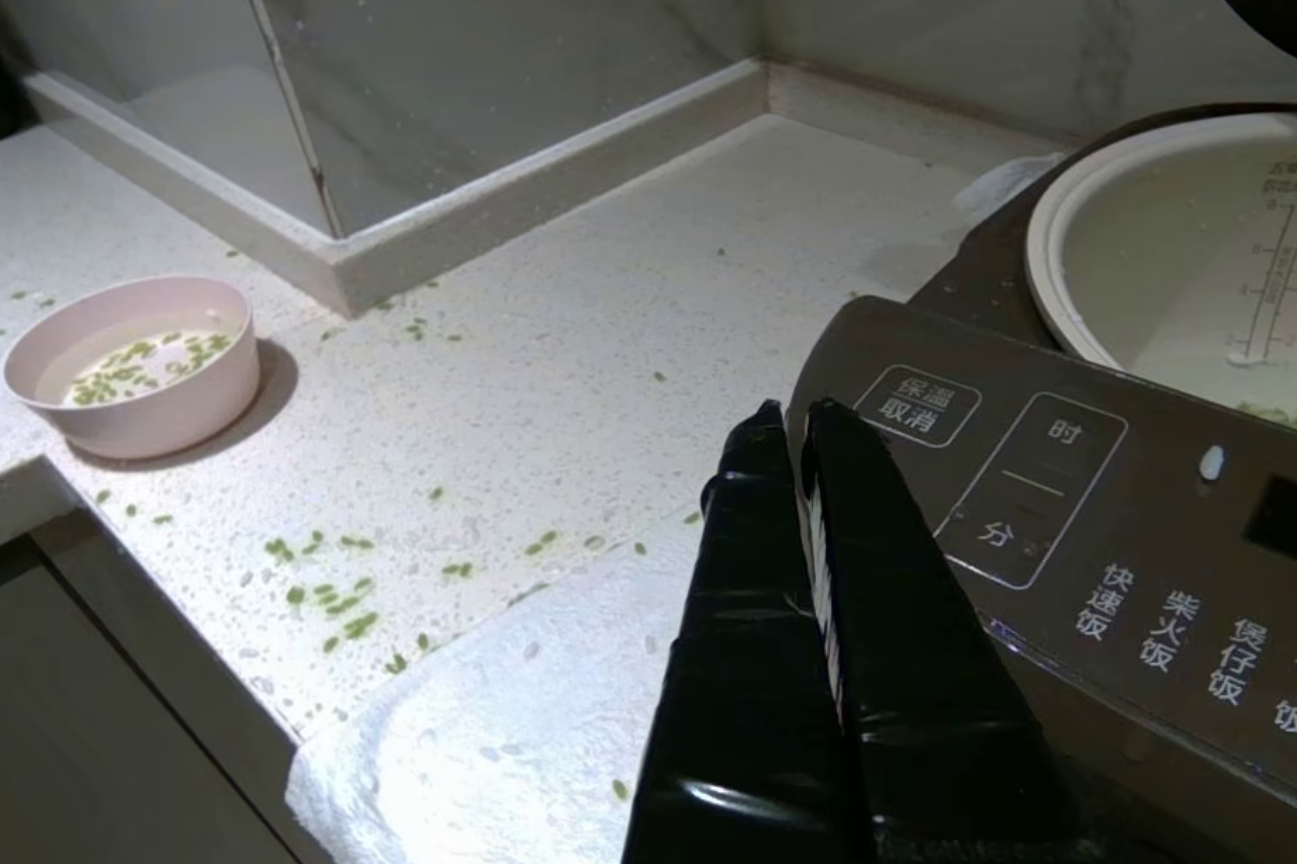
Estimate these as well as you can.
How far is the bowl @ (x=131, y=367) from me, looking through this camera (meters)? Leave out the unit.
0.510
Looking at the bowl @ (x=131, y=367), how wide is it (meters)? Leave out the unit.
0.121
